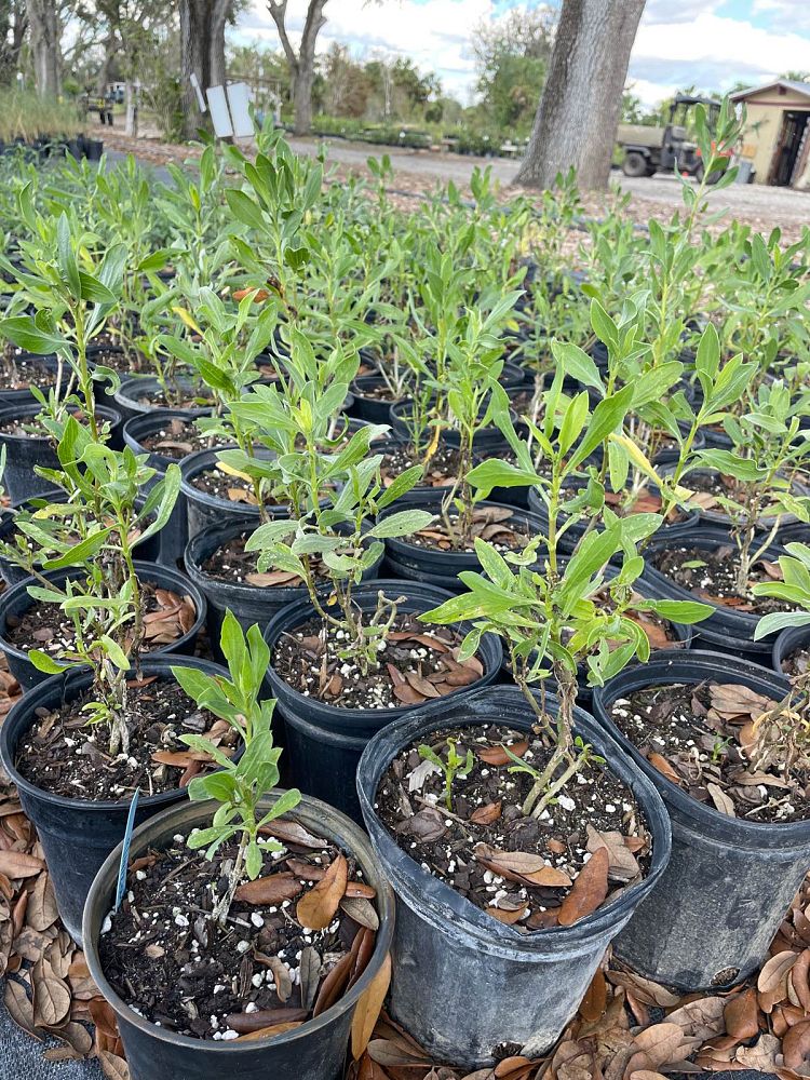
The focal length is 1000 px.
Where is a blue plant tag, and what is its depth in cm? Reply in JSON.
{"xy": [126, 850], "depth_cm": 52.8}
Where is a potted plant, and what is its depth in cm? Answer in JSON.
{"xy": [513, 794], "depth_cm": 58.0}
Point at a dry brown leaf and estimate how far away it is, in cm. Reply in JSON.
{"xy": [369, 1008], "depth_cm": 55.7}
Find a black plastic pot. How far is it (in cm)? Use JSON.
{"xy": [471, 943], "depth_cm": 50.6}
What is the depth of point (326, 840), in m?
0.565
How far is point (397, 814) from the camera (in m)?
0.561
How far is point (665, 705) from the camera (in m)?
0.658
